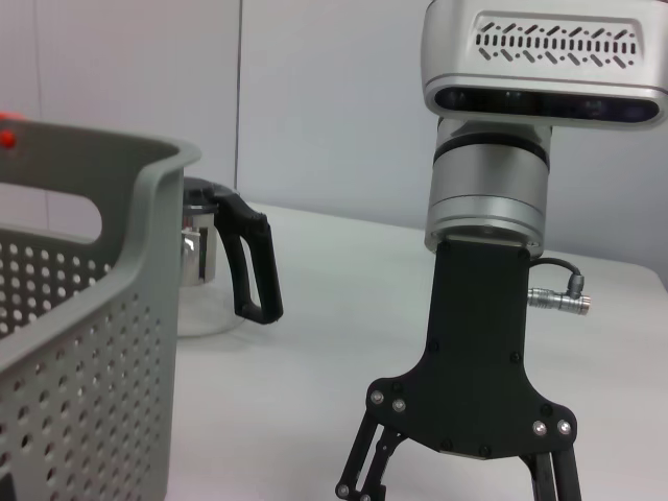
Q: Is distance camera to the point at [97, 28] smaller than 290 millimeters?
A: no
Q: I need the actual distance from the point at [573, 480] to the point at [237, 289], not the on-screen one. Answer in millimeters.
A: About 321 millimeters, straight-line.
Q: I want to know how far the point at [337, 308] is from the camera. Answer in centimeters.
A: 60.6 centimeters from the camera.
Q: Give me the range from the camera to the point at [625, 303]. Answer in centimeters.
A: The depth is 68.4 centimeters.
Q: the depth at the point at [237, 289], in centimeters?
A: Depth: 51.7 centimeters.
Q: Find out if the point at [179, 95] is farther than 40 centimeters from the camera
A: yes
